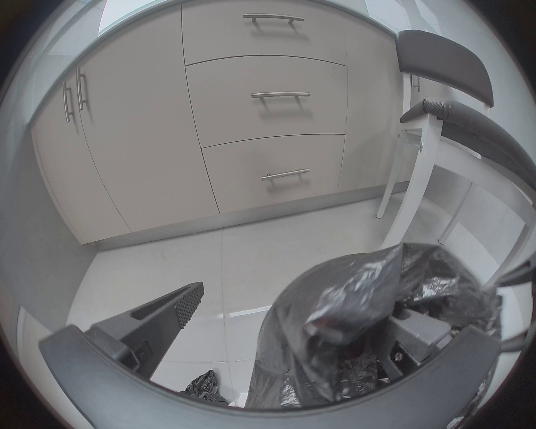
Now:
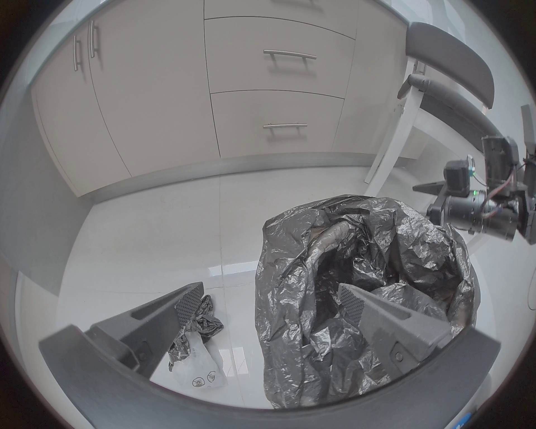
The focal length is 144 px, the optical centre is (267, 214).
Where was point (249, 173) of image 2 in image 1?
[253, 224]
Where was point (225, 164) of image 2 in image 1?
[226, 218]
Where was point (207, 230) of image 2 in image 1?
[209, 296]
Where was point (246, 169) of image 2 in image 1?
[250, 220]
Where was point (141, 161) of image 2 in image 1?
[139, 218]
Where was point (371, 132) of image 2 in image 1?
[376, 163]
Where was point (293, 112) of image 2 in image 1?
[292, 159]
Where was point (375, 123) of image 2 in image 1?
[380, 153]
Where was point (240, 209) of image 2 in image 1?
[244, 270]
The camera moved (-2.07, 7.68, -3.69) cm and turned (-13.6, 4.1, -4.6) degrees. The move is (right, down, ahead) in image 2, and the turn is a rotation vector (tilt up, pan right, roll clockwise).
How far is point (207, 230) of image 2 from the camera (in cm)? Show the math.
In image 1: (209, 296)
Lens distortion: too large to triangulate
Depth ≈ 42.5 cm
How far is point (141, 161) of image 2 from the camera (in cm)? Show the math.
In image 1: (139, 218)
Lens distortion: too large to triangulate
Depth ≈ 40.4 cm
